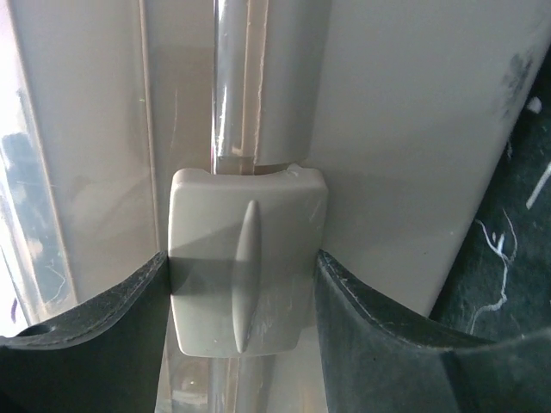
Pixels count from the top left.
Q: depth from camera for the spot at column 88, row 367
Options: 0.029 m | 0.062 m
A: 0.062 m
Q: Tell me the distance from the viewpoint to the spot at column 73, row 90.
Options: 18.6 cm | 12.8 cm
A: 12.8 cm
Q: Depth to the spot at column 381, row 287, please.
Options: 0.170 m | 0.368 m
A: 0.170 m
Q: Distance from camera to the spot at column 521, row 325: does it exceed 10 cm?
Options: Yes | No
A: Yes
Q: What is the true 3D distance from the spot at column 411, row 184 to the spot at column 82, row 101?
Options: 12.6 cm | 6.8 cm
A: 12.6 cm
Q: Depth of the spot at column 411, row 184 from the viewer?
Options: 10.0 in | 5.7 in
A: 5.7 in
